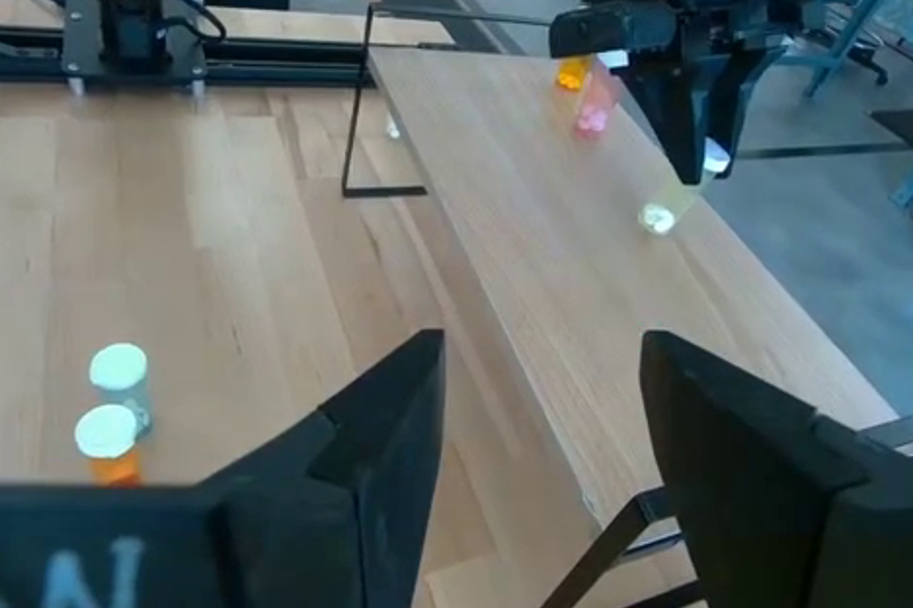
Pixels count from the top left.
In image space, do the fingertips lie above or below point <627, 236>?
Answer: Below
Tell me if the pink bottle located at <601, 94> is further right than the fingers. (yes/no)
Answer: Yes
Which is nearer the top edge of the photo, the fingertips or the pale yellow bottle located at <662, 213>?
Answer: The pale yellow bottle located at <662, 213>
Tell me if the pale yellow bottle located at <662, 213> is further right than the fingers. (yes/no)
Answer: Yes
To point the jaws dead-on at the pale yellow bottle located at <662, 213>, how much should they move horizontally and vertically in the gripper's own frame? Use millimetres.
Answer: right: 106 and down: 59
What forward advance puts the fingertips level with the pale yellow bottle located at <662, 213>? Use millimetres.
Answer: 293
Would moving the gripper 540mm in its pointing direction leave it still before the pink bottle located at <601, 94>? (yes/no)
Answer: No
